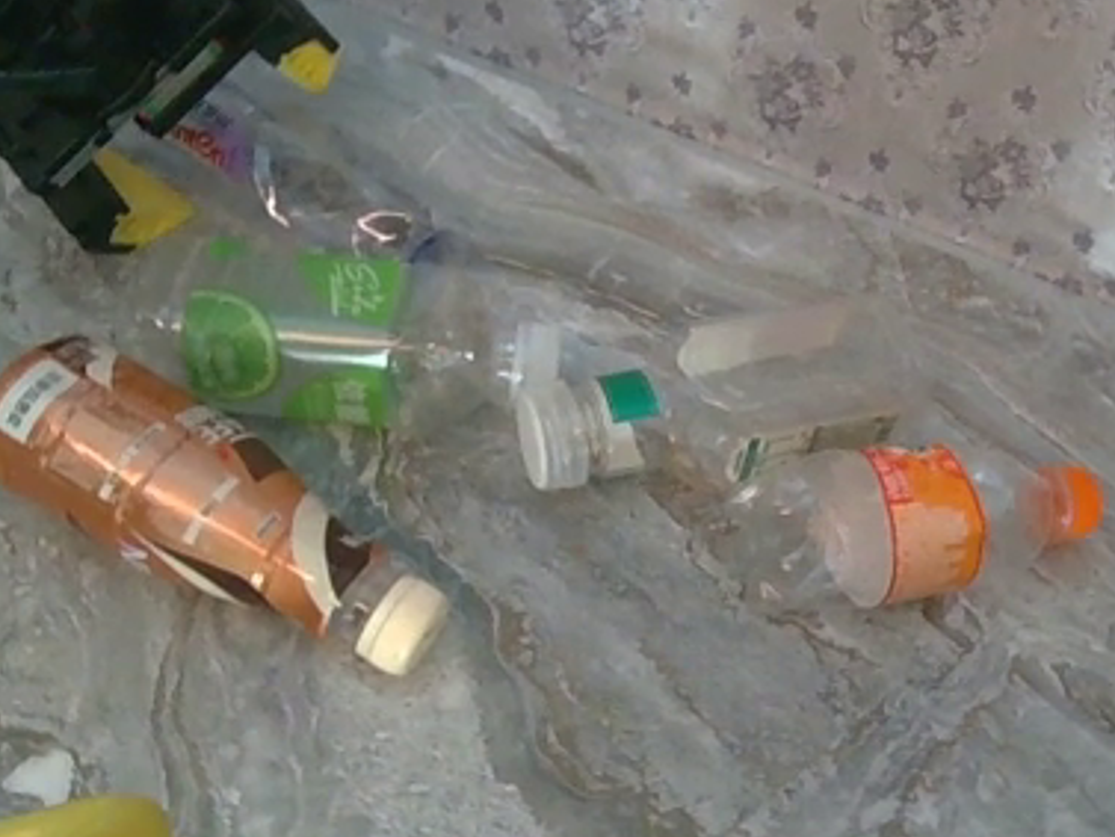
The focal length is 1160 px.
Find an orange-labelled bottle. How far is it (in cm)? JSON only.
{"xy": [84, 430], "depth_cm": 37.4}
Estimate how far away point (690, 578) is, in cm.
45.0
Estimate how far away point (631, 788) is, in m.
0.39
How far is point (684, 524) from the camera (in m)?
0.47
